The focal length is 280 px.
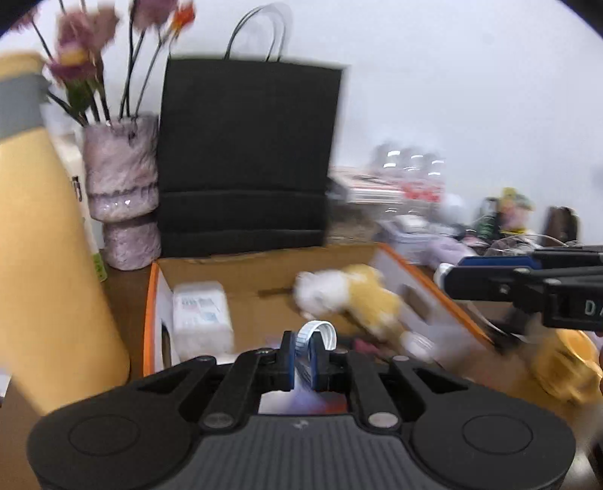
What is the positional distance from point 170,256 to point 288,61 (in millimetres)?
330

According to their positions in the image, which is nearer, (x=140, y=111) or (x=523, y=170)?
(x=140, y=111)

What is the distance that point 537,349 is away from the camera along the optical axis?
1.102ft

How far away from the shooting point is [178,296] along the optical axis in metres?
0.29

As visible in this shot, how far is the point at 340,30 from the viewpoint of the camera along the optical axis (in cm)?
35.4

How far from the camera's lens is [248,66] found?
29.0 cm

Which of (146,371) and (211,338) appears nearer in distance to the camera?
(146,371)

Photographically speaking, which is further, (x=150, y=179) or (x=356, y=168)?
(x=356, y=168)

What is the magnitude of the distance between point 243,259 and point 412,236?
1.020 feet

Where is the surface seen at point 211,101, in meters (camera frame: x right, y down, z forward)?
(-0.119, -0.219, 0.302)

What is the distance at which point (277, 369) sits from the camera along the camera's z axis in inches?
4.01

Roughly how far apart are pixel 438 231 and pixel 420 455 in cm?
65.5

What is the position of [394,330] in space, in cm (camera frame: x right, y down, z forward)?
(11.0, 7.3, 32.1)

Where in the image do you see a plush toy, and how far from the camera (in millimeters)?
(350, 297), 346 millimeters

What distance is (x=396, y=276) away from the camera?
1.269 ft

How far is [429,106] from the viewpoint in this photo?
476 millimetres

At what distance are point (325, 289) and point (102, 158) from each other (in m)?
0.34

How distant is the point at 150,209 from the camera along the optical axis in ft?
1.17
